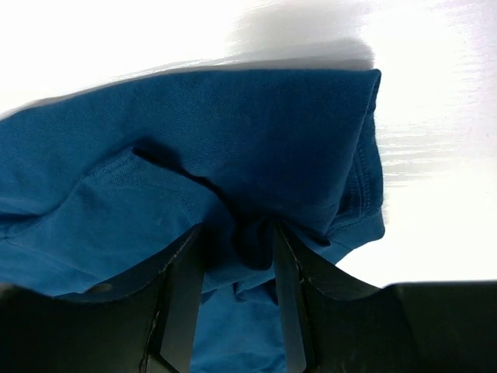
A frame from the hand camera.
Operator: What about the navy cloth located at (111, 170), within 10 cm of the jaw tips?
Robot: Yes.
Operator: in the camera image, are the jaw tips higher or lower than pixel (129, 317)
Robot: Higher.
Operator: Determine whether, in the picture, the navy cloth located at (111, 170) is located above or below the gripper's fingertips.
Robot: Above.
